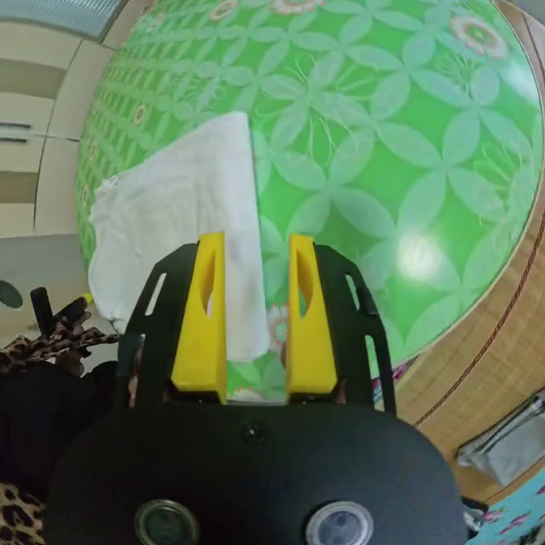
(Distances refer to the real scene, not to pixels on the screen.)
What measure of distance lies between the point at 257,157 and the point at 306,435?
0.735ft

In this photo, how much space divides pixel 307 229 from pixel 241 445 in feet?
0.56

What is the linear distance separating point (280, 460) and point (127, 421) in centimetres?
4.0

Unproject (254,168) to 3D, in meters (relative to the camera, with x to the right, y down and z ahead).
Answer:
(-0.018, -0.104, 0.209)

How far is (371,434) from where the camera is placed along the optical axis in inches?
1.78

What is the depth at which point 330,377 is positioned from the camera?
64 mm

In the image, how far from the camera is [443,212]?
0.447ft

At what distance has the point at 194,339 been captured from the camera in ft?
0.23

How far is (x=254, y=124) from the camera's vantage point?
20.3 cm

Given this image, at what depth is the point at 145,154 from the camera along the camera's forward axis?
30.1 centimetres

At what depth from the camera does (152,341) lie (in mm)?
69

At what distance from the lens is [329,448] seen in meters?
0.04

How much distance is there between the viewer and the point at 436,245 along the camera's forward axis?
0.469 ft

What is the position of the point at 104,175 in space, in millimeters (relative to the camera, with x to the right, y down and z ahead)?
(-386, -221, 393)

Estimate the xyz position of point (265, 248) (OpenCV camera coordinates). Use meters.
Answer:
(-0.007, -0.023, 0.214)

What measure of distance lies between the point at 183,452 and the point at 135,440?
0.01m

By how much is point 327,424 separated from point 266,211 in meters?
0.19
